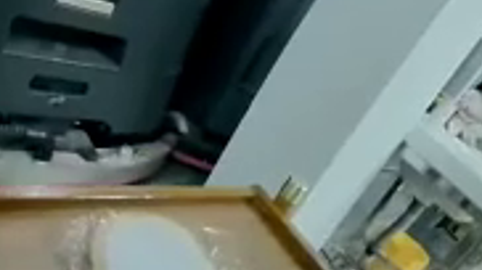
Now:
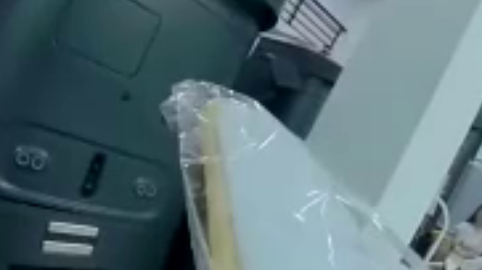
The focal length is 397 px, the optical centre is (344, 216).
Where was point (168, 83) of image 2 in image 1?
out of view
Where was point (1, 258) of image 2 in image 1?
[5, 6]
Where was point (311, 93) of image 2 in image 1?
out of view
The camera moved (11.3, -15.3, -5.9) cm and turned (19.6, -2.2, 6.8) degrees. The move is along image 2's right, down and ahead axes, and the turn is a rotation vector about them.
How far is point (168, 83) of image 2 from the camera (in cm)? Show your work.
Same point in image 1: out of view, so can't triangulate
Depth by eye ≈ 70.1 cm
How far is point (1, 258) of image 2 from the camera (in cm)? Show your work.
Same point in image 1: (5, 6)
Lens distortion: too large to triangulate
Depth by eye ≈ 57.4 cm
